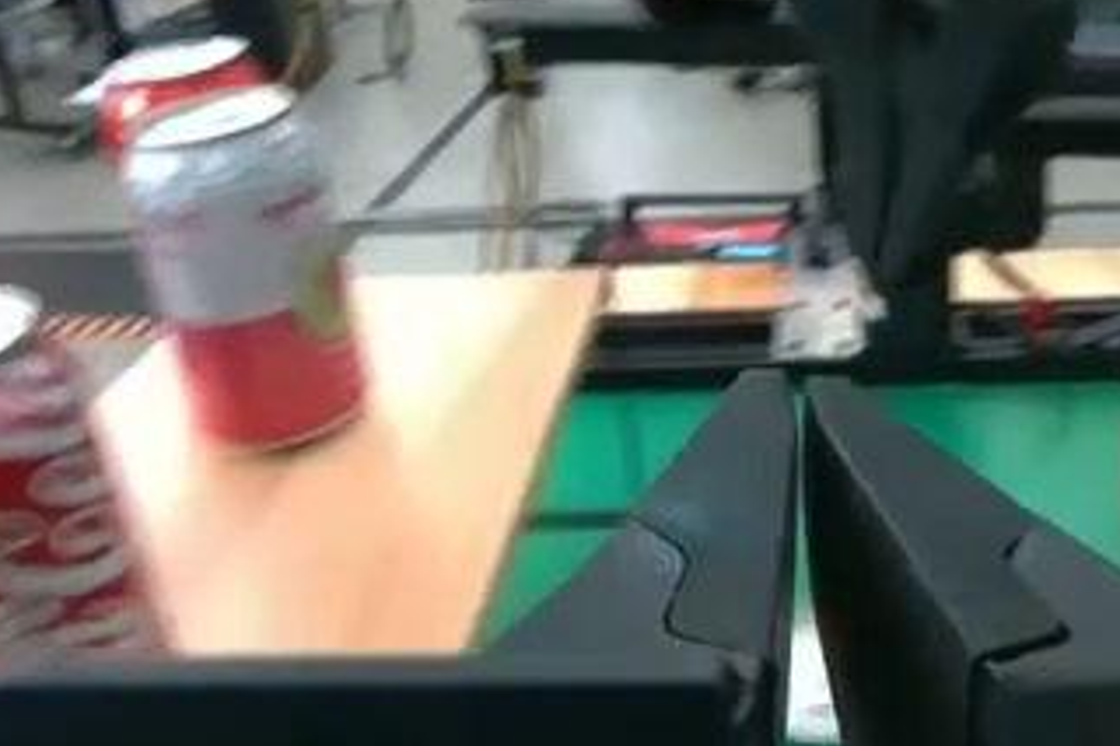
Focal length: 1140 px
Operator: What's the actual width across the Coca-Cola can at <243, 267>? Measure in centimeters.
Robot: ~6 cm
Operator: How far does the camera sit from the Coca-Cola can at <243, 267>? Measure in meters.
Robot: ~0.38 m
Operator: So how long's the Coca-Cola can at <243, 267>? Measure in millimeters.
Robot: ~125 mm
